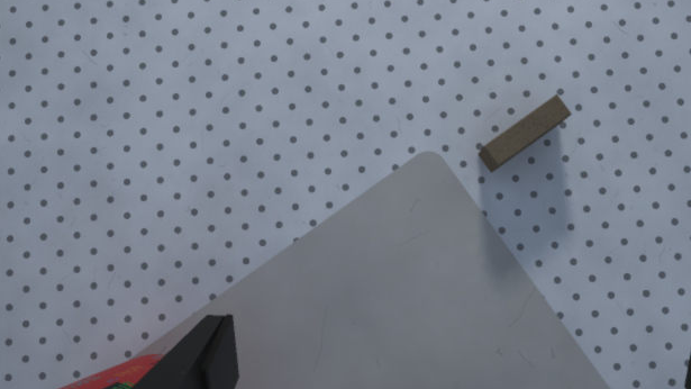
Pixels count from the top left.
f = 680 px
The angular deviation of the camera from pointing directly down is 7 degrees.
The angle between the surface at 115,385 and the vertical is 0 degrees.
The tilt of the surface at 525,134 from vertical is 90 degrees.
